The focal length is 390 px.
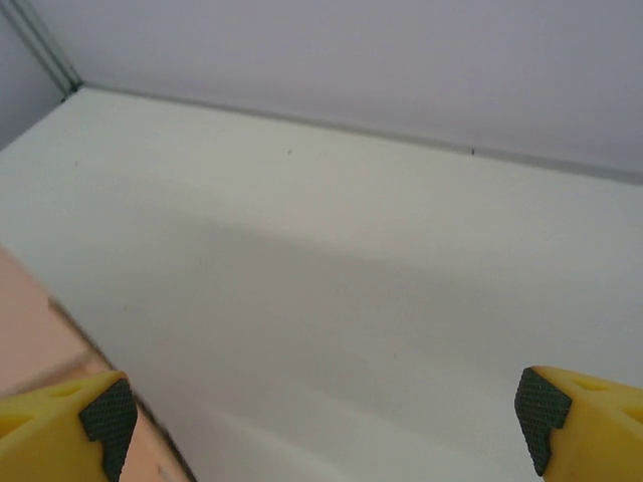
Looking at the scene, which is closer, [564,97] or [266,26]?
[564,97]

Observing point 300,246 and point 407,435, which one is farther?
point 300,246

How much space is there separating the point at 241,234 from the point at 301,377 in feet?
0.540

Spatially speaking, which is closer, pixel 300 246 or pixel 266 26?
pixel 300 246

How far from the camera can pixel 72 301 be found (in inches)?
15.06

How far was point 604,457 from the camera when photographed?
0.221 feet

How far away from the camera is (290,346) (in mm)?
321

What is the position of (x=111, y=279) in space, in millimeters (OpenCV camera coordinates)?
(-214, 40, 393)

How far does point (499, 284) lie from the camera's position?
12.87 inches

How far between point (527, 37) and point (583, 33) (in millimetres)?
41

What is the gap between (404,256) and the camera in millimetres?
358

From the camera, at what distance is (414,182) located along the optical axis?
41.3 centimetres

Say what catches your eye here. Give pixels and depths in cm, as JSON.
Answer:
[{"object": "back wall", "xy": [352, 50], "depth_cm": 42.5}]

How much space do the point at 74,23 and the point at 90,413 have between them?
0.697 m

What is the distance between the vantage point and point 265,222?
40.9 cm

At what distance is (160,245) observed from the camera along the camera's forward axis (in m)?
0.411

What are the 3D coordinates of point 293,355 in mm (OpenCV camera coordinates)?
(-24, 93, 315)

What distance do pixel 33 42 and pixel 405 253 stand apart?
0.668 metres
